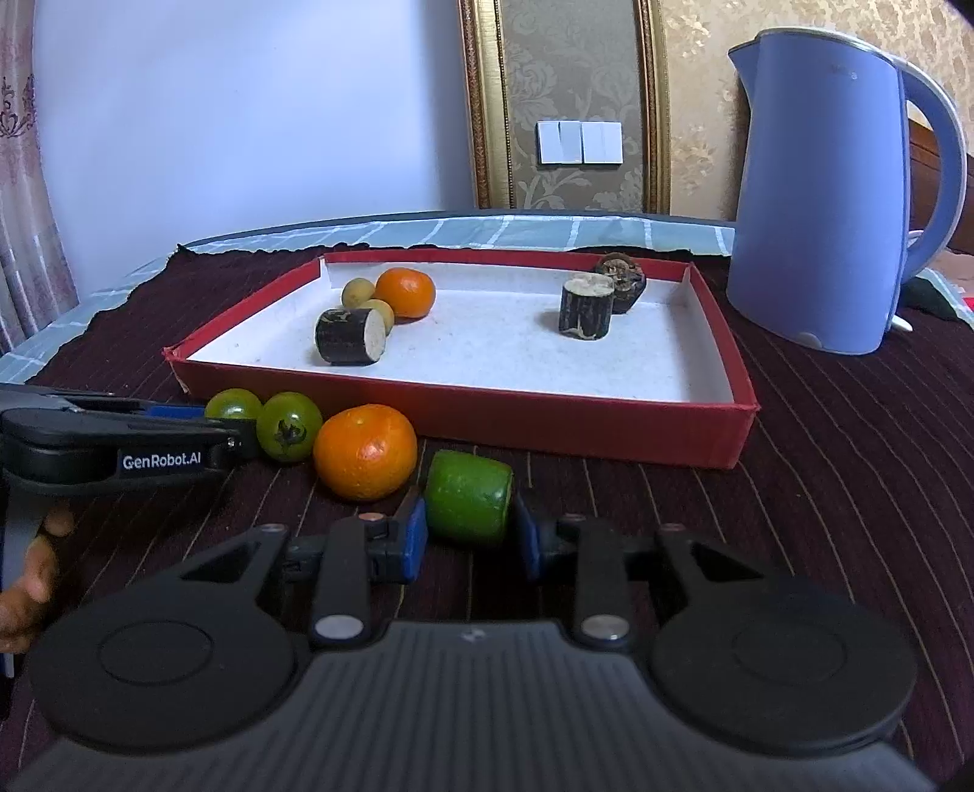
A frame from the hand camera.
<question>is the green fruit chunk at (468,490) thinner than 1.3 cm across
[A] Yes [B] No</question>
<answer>[B] No</answer>
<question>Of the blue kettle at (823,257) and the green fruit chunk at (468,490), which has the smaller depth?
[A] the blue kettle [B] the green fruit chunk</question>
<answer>[B] the green fruit chunk</answer>
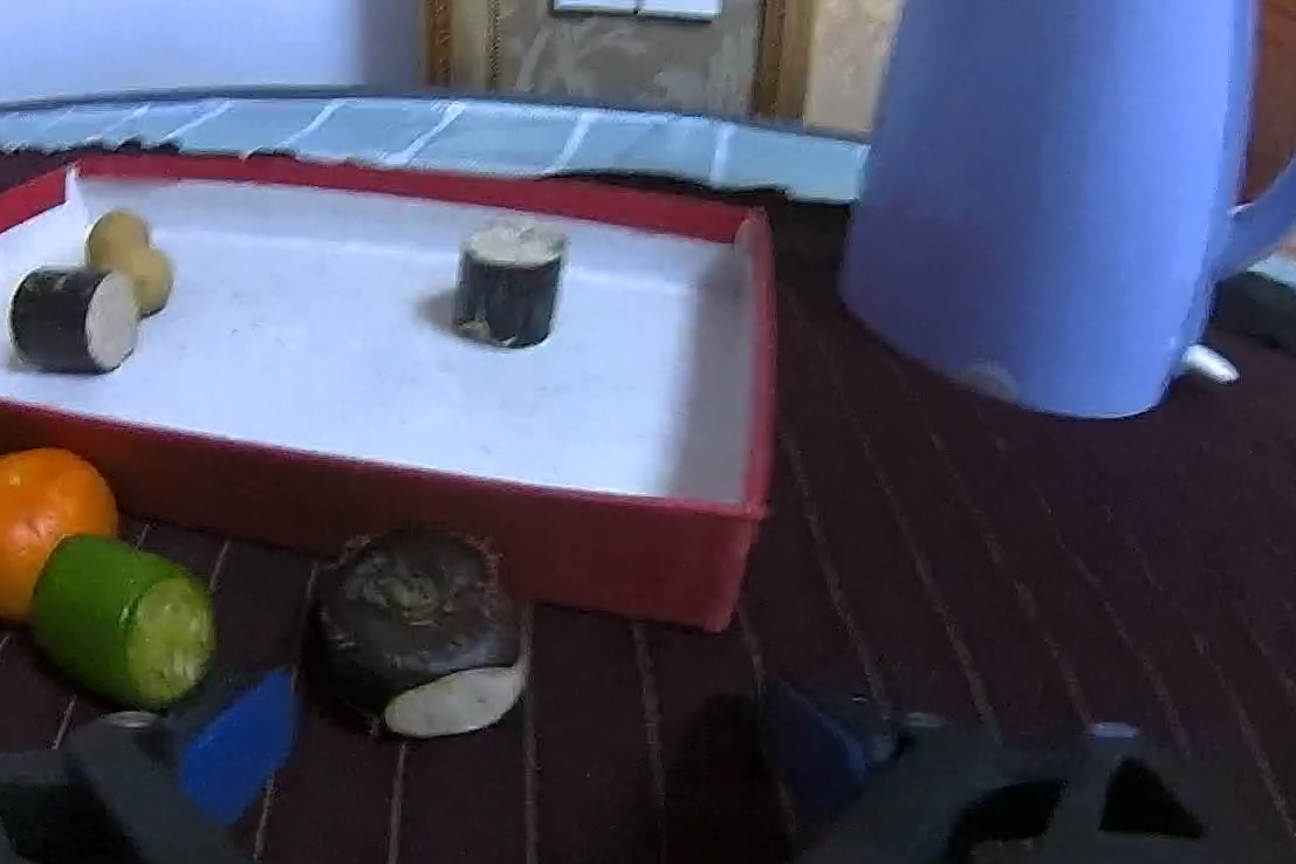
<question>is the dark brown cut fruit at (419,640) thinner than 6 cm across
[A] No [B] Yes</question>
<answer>[B] Yes</answer>
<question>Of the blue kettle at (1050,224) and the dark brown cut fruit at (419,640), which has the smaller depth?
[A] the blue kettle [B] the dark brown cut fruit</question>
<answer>[B] the dark brown cut fruit</answer>
